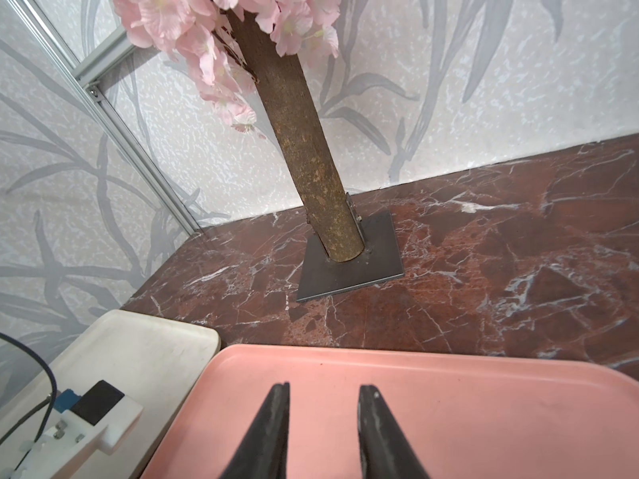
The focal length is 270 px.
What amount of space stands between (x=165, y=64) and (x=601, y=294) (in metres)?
0.719

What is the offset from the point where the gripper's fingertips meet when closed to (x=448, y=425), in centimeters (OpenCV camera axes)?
(9.1, 7.4, 9.7)

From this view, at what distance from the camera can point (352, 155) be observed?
523 mm

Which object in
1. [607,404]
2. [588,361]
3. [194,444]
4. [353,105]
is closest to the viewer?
[607,404]

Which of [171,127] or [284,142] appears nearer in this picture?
[284,142]

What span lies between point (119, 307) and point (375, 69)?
71.0 cm

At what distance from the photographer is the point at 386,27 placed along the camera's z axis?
1.290ft

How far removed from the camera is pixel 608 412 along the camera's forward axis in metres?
0.164

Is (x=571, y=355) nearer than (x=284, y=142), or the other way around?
(x=571, y=355)

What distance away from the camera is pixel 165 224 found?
2.431ft

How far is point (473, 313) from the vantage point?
0.250 metres

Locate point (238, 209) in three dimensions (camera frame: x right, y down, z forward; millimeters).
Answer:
(-211, -73, 703)

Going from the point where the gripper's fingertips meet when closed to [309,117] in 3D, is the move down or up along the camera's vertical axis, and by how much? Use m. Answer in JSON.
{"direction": "up", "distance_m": 0.172}

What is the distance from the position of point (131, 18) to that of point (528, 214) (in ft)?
1.388

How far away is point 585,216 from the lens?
0.908 ft

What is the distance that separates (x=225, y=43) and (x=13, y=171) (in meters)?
0.554

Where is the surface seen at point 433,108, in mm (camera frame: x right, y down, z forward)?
(183, -197, 432)

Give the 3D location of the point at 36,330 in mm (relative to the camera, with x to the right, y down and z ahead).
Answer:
(-534, 160, 513)

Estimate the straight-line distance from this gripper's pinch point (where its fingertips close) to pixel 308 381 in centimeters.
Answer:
18.7

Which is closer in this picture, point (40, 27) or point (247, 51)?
point (247, 51)

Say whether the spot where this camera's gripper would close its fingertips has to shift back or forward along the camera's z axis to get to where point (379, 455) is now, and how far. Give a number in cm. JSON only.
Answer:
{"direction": "back", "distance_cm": 3.8}

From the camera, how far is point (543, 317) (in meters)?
0.222

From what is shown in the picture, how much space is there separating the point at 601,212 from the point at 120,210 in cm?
85.6

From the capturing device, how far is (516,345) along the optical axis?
0.215 m

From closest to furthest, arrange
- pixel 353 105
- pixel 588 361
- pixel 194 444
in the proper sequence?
1. pixel 588 361
2. pixel 194 444
3. pixel 353 105

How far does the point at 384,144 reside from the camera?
491 mm

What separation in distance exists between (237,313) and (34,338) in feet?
1.427
